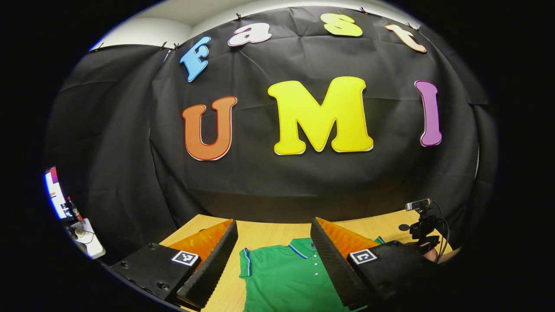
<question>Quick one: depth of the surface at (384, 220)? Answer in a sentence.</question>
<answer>From where the picture was taken, the surface at (384, 220) is about 414 mm away.</answer>
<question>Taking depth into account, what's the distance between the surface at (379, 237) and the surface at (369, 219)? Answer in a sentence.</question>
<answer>As the crow flies, the surface at (379, 237) to the surface at (369, 219) is 142 mm.</answer>
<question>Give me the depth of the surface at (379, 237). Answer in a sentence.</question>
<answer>From the look of it, the surface at (379, 237) is 323 mm from the camera.</answer>
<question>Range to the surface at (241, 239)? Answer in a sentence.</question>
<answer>The surface at (241, 239) sits 444 mm from the camera.</answer>
